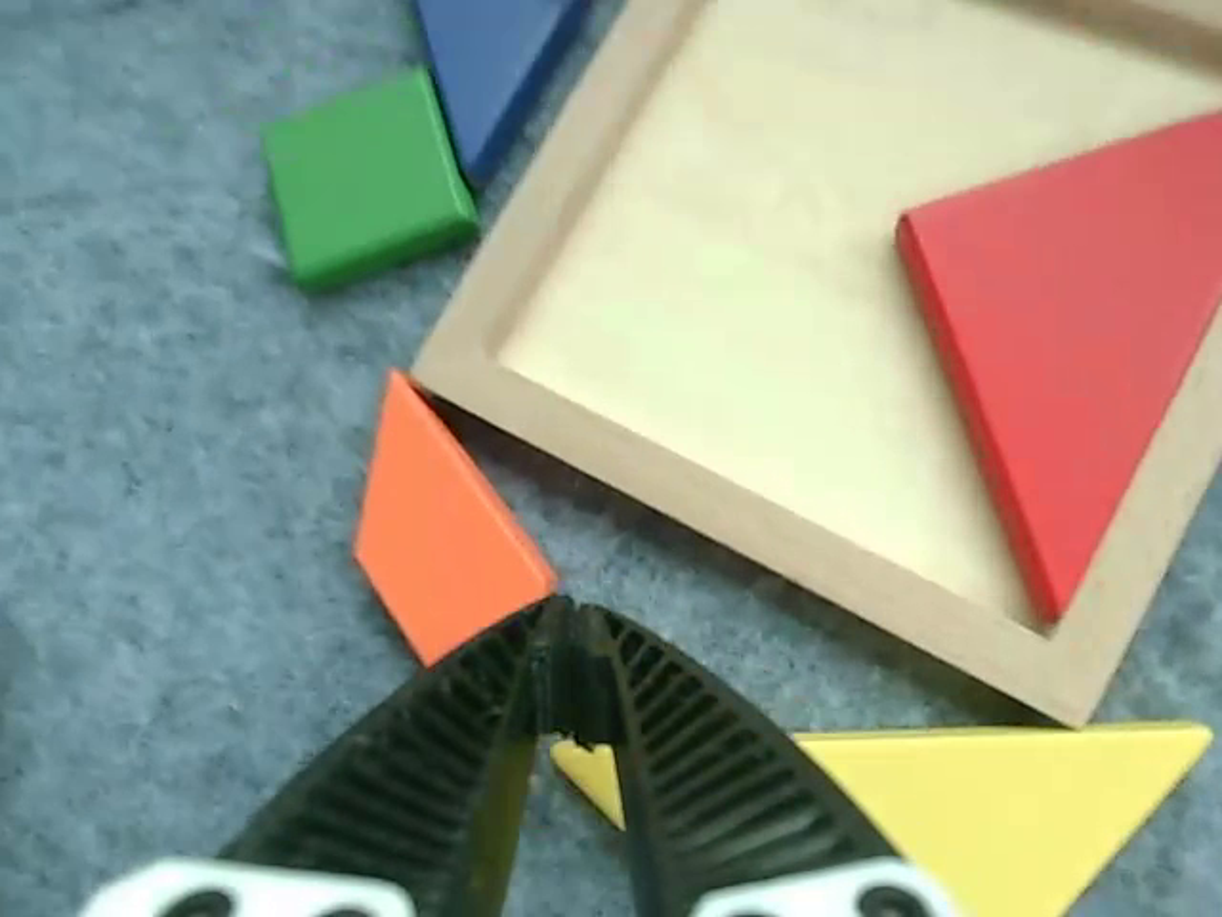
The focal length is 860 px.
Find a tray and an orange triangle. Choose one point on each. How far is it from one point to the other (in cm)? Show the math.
Tray: pixel (764, 518), depth ~ 13.5 cm
Orange triangle: pixel (445, 526), depth ~ 14.4 cm
Gap in the image plane ~ 5.2 cm
Depth gap = 14.4 - 13.5 = 0.9 cm
Total distance = sqrt(gap in the image plane**2 + depth gap**2) = sqrt(5.2**2 + 0.9**2) = 5.3 cm
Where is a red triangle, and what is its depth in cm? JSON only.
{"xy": [1070, 325], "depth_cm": 13.1}
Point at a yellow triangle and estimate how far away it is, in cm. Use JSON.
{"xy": [991, 803], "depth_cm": 12.2}
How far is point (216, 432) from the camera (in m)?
0.165
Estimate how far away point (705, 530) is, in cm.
13.6
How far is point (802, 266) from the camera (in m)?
0.148
